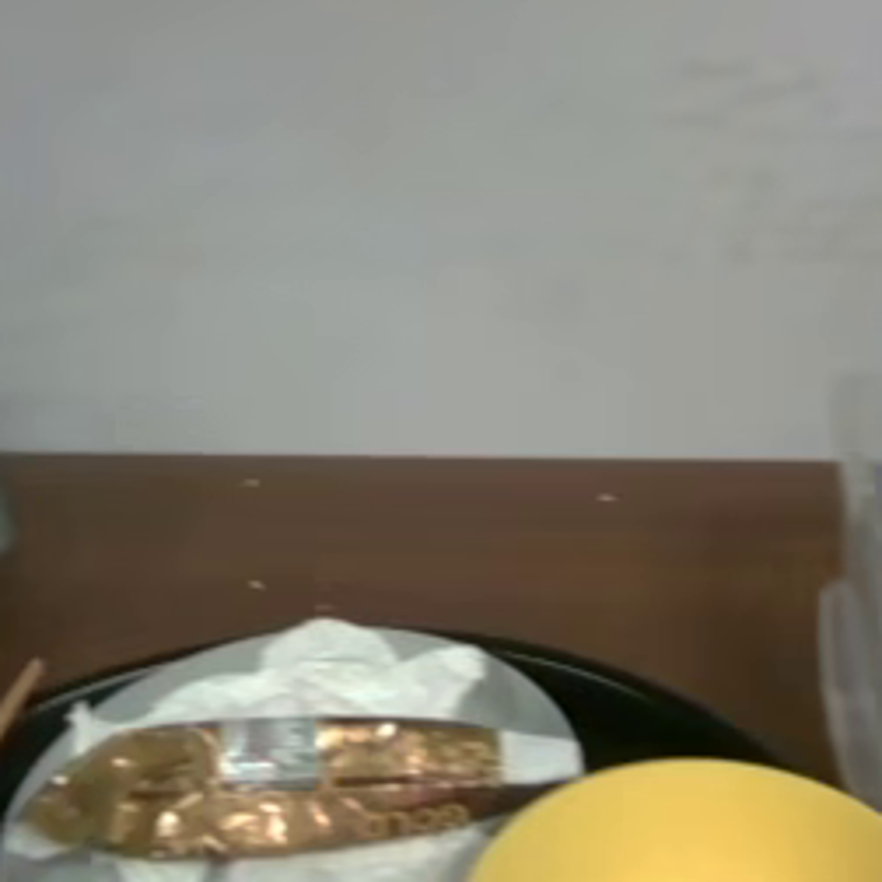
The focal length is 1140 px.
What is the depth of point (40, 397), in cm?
70.9
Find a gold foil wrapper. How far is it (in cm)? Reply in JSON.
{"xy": [243, 789], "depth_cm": 34.7}
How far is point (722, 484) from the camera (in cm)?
59.1
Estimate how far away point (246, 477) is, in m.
0.660
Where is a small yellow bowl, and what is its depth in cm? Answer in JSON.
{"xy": [673, 827], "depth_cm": 31.3}
